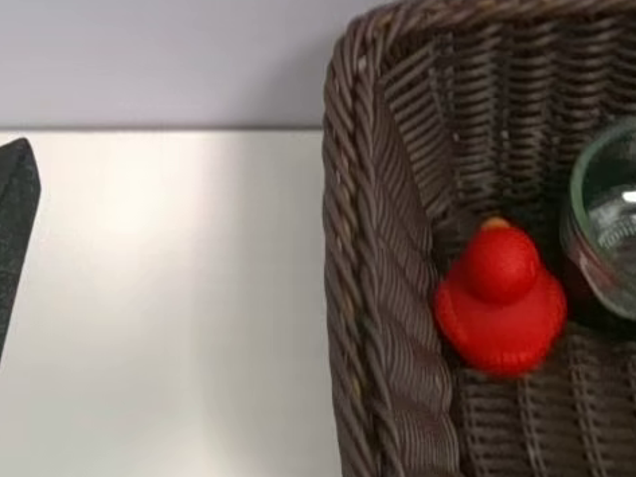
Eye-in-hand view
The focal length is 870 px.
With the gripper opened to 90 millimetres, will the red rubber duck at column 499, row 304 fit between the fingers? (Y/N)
Y.

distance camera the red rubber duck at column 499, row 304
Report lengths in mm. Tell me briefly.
304 millimetres, roughly.

